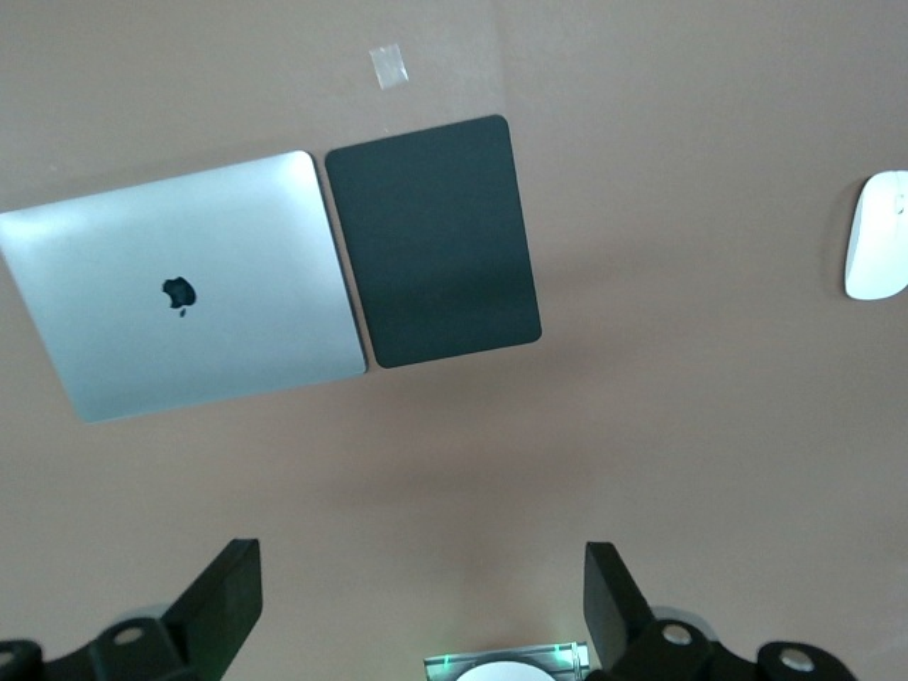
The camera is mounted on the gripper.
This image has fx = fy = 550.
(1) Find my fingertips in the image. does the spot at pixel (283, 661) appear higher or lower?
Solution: Lower
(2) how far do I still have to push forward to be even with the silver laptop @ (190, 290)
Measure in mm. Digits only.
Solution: 352
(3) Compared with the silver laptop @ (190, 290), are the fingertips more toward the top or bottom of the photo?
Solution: Bottom
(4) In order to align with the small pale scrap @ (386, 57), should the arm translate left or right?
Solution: left
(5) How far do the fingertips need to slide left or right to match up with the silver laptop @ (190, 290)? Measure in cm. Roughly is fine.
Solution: left: 24
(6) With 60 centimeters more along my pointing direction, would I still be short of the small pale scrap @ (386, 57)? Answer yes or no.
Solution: No
